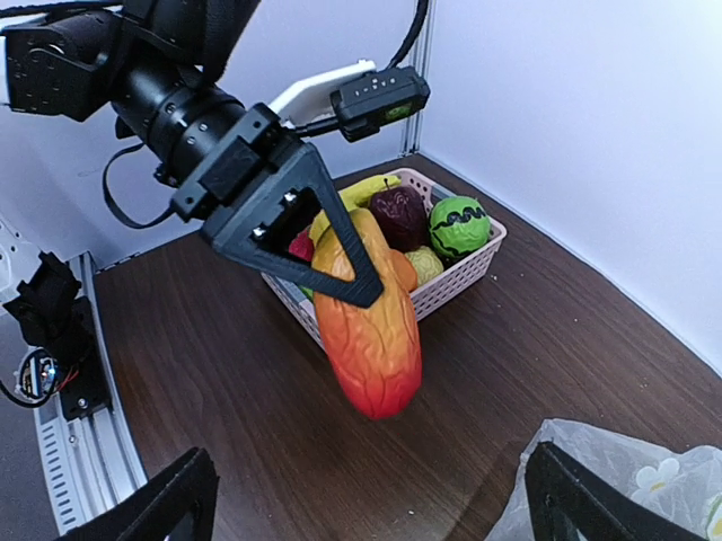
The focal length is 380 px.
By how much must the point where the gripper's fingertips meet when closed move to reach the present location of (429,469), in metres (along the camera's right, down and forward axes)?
(0.062, 0.149, 0.256)

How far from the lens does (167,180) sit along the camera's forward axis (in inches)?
7.76

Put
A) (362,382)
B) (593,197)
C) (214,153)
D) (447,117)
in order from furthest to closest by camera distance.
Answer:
(447,117)
(593,197)
(362,382)
(214,153)

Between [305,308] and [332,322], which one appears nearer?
[332,322]

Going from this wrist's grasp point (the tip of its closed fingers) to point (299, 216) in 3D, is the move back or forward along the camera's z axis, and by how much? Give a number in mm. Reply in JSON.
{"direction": "forward", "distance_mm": 93}

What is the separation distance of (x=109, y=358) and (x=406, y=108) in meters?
0.457

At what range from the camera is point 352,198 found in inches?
19.68

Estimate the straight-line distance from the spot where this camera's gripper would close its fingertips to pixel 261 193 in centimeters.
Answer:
12.2

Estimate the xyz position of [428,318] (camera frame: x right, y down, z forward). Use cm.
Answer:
(8.0, 6.5, 49.1)

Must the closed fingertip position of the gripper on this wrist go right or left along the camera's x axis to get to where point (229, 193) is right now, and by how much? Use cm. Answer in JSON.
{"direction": "left", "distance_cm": 6.3}

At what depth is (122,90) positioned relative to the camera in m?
0.178

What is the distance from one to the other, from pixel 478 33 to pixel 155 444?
2.664 ft

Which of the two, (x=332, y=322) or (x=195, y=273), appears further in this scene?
(x=195, y=273)

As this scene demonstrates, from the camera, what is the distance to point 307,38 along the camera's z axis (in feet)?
1.880

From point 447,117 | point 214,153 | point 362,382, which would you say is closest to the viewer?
point 214,153

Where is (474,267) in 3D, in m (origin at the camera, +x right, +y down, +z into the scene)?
(0.144, -0.001, 0.497)

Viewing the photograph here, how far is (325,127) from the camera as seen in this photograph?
0.206 metres

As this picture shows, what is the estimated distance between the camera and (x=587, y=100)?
49.9 centimetres

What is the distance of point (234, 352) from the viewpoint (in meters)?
0.437

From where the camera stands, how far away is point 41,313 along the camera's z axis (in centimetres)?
29.9

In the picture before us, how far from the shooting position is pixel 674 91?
37.8cm

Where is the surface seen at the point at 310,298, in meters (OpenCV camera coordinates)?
(-0.060, 0.032, 0.406)

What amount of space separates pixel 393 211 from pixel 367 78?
26.5 cm

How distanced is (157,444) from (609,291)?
0.676m

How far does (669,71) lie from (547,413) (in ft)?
1.630

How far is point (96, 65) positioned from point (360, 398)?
0.232 m

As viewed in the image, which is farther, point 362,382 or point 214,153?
point 362,382
